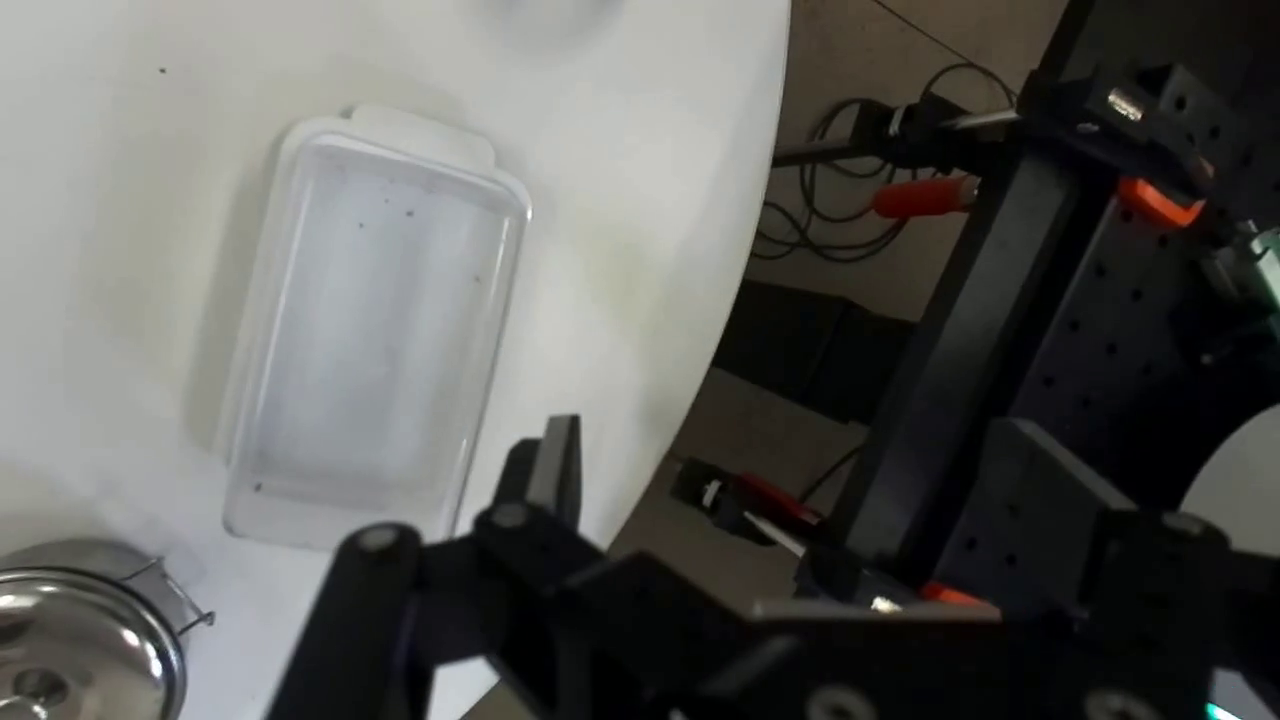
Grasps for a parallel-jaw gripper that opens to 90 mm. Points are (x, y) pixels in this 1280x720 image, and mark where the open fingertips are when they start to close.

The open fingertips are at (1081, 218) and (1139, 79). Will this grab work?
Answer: Yes

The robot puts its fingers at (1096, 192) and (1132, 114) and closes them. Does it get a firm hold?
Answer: Yes

